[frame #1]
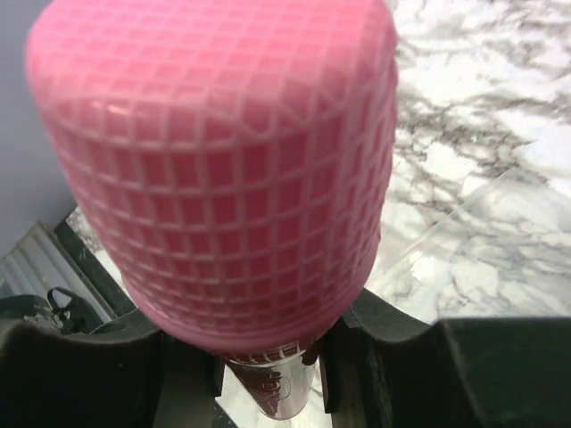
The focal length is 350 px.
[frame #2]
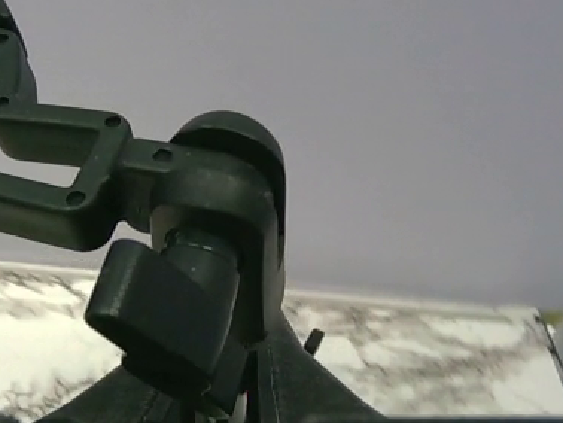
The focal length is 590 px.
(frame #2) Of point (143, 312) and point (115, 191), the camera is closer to point (143, 312).
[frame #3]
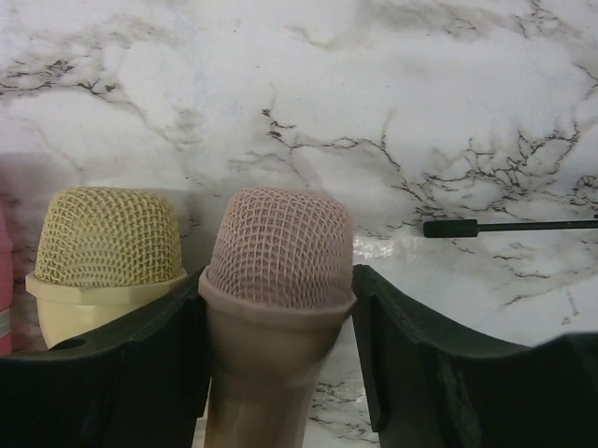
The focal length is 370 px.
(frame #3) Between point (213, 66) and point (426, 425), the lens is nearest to point (426, 425).
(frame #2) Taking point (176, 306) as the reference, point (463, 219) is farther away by 0.315 meters.
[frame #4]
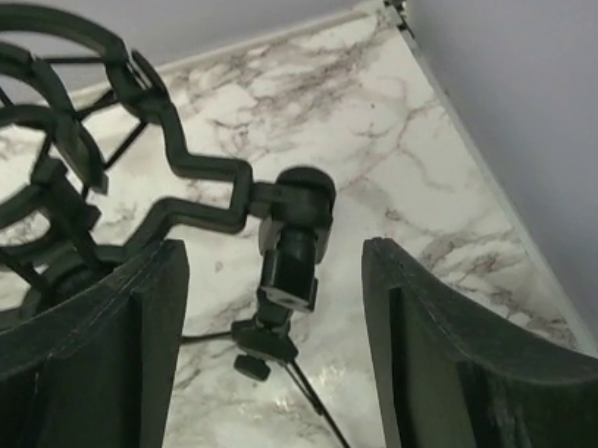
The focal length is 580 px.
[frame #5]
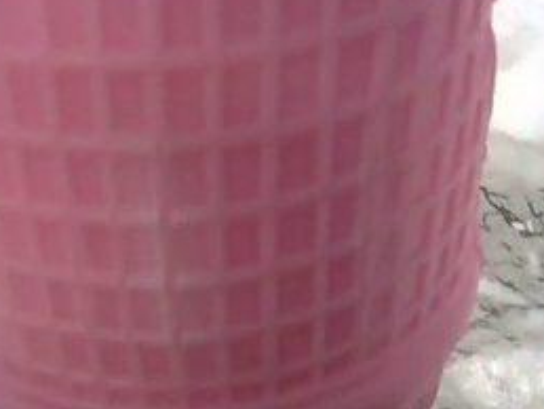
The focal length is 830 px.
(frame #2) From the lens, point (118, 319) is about 0.072 meters away.
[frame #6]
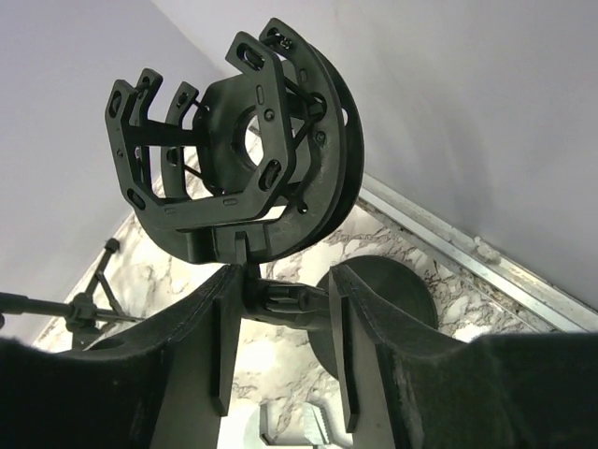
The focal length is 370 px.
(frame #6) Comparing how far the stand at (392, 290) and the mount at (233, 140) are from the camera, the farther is the stand.
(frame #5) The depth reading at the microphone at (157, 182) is 0.053 meters.
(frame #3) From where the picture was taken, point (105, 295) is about 0.110 meters away.
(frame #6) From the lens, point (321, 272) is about 0.346 meters away.
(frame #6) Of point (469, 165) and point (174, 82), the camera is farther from point (174, 82).
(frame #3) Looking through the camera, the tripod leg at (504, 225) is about 0.170 meters away.
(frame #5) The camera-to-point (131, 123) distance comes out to 0.052 meters.
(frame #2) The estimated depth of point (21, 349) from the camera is 0.346 meters.
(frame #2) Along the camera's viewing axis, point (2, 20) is 0.128 meters out.
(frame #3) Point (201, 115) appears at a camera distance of 0.156 meters.
